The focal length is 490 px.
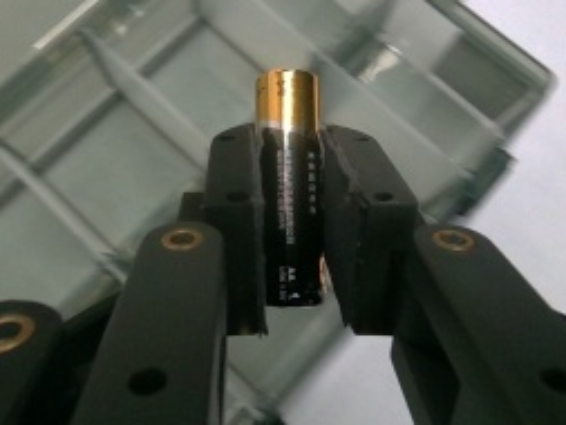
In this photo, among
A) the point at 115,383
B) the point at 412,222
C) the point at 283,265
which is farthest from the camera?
the point at 283,265

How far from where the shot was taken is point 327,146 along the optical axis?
105 millimetres

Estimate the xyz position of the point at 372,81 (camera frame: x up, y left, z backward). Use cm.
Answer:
(5.5, -3.8, -20.6)

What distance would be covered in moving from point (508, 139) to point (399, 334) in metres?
0.10

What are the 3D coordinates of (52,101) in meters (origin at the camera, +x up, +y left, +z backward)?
(0.045, 0.093, -0.190)

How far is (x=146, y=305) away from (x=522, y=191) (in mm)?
180

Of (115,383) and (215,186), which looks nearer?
(115,383)

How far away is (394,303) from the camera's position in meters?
0.09

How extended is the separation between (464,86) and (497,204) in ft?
0.16

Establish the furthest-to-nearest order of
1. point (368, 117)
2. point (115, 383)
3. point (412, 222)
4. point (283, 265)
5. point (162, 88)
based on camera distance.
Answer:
point (162, 88) > point (368, 117) > point (283, 265) > point (412, 222) > point (115, 383)

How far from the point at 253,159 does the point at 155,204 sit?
0.10 metres

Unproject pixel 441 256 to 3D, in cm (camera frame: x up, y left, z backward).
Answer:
(-0.7, -2.5, -7.7)

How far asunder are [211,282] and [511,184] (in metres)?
0.17

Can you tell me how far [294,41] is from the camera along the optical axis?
0.17 meters

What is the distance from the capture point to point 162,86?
198 millimetres

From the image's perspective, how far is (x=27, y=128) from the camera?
0.19 metres

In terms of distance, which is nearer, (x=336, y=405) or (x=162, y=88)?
(x=336, y=405)

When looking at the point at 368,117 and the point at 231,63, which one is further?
the point at 231,63

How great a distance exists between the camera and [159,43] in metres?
0.20

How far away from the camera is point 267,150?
0.361ft

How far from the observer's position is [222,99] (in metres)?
0.20

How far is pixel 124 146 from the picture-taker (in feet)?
0.62

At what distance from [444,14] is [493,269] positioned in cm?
13.4
